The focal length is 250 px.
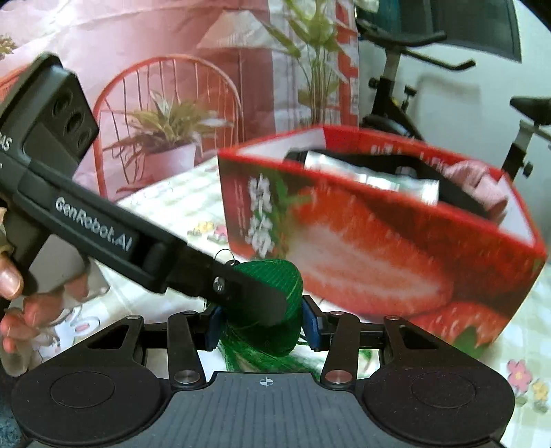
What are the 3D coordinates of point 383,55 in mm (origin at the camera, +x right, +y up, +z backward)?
(557, 858, -861)

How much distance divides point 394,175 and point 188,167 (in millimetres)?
559

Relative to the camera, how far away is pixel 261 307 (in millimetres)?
106

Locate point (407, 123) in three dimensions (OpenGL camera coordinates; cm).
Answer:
(56.5, 46.1, -81.6)

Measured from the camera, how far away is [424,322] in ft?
0.57

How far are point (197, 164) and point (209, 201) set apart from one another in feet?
0.90

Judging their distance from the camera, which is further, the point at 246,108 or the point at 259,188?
the point at 246,108

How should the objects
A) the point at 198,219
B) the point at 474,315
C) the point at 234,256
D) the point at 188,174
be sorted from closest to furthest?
the point at 474,315, the point at 234,256, the point at 198,219, the point at 188,174

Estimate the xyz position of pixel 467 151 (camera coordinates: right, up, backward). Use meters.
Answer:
(0.906, 0.395, -0.821)

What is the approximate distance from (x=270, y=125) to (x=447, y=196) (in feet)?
2.11

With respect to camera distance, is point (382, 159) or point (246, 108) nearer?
point (382, 159)

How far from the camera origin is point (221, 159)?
0.25 metres

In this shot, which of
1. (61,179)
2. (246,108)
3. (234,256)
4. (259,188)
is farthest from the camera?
(246,108)

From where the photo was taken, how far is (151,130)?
55.4cm

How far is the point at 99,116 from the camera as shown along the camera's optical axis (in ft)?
1.52

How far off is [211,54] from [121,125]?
29.3 cm

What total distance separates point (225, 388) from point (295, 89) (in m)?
0.84

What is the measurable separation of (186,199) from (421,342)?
458 millimetres

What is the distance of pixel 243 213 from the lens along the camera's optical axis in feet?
0.88

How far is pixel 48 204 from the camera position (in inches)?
2.68

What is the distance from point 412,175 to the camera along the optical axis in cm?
22.7

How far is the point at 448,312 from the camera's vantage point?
153mm

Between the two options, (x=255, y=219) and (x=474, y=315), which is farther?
(x=255, y=219)
